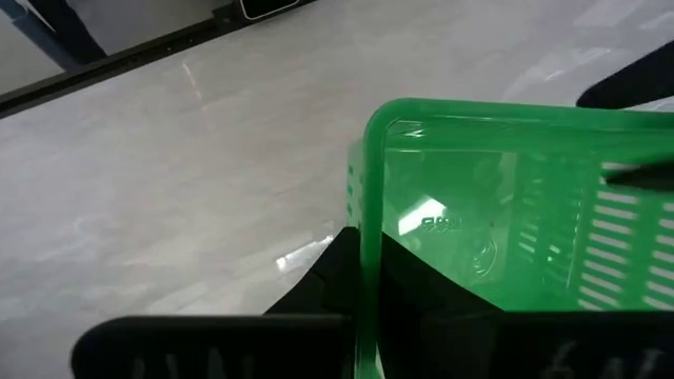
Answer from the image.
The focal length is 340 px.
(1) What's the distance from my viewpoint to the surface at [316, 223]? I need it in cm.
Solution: The z-distance from the camera to the surface at [316, 223] is 21.8 cm.
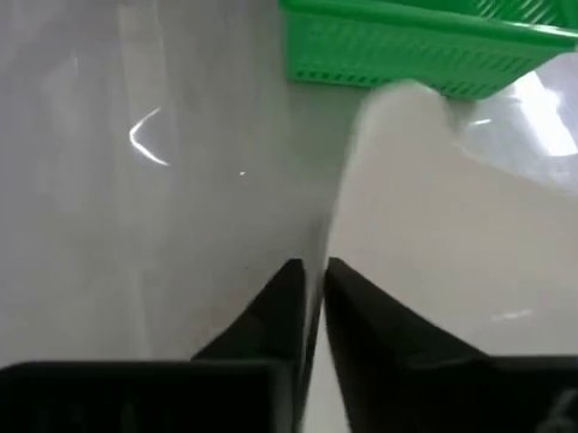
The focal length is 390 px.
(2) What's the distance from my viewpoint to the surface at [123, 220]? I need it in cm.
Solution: The z-distance from the camera to the surface at [123, 220] is 16.4 cm.
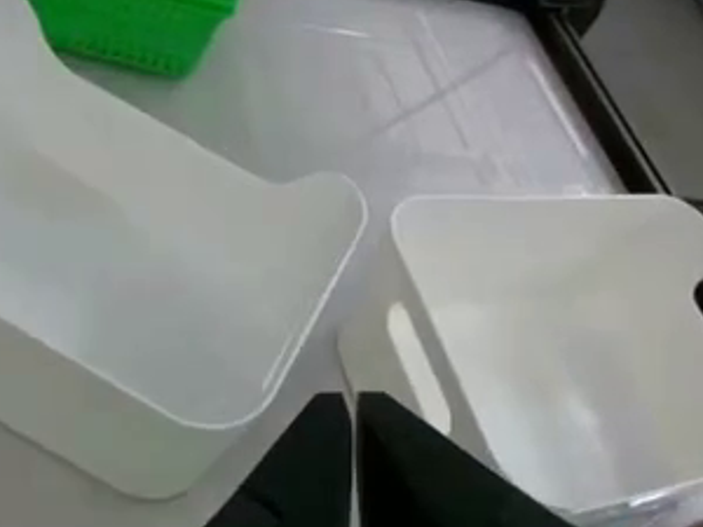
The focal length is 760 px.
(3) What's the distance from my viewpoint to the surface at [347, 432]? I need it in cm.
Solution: The z-distance from the camera to the surface at [347, 432] is 9.0 cm.
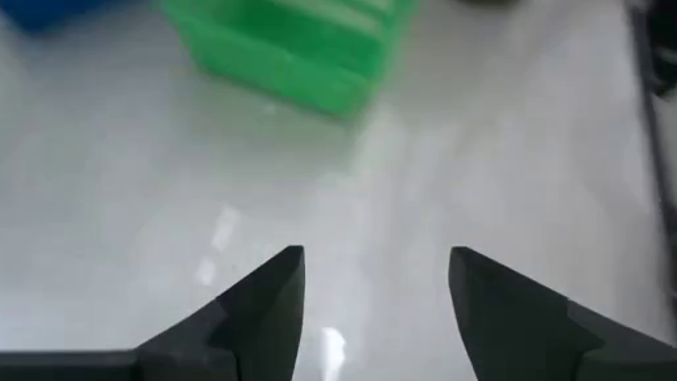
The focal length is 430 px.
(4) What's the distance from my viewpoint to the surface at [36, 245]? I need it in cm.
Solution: The z-distance from the camera to the surface at [36, 245] is 24.9 cm.
